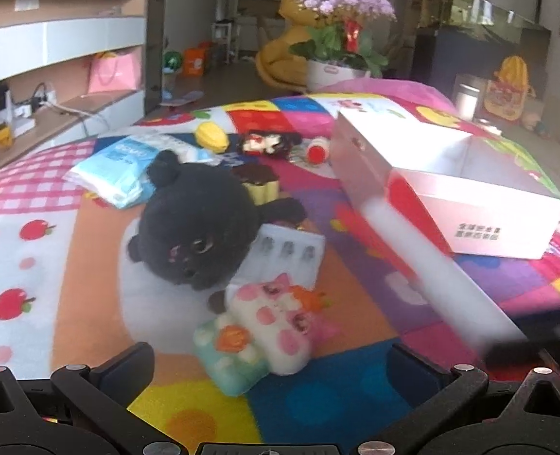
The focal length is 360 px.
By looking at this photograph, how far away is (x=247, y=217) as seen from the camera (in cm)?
21.7

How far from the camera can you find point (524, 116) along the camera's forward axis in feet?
5.456

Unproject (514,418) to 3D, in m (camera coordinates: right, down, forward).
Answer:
(0.052, 0.040, 0.059)

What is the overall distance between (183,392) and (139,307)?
0.066m

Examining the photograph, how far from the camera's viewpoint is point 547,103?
6.290 ft

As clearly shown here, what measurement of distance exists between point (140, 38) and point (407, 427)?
2.517 meters

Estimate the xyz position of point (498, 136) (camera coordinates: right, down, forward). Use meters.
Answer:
(0.504, -0.220, 0.717)

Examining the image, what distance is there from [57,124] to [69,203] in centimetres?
144.2

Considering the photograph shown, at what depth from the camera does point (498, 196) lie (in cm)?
26.1

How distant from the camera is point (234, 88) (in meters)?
3.354

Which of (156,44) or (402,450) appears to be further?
(156,44)

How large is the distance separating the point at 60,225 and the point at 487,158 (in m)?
0.466

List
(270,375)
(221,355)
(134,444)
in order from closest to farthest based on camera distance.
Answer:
1. (134,444)
2. (221,355)
3. (270,375)

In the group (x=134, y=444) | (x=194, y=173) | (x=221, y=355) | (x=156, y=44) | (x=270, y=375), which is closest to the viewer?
(x=134, y=444)

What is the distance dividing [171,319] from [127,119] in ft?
7.061

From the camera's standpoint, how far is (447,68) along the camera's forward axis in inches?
80.97

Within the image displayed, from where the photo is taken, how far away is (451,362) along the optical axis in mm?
186

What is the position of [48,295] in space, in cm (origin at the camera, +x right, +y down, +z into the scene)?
(-14.7, 4.1, 19.4)

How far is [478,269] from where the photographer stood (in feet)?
0.903

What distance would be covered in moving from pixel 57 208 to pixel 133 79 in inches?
83.38

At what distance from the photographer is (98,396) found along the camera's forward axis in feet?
0.236

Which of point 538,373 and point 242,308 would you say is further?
point 242,308

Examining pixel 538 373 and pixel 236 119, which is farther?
pixel 236 119
